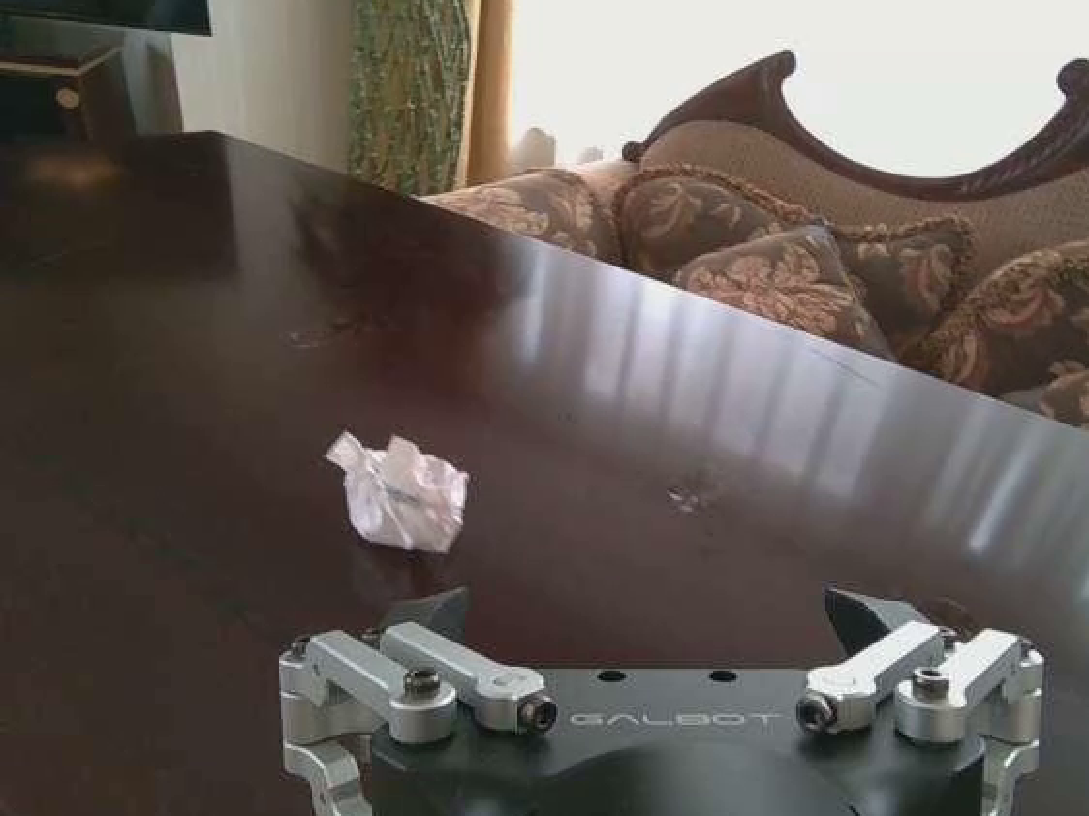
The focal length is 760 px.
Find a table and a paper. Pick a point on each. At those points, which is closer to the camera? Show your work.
Table: pixel (196, 349), depth ≈ 37.3 cm
Paper: pixel (402, 495), depth ≈ 26.6 cm
Comparison: 26.6 < 37.3
Answer: paper
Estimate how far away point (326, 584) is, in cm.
25.4
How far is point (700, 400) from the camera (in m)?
0.40
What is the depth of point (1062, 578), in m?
0.31
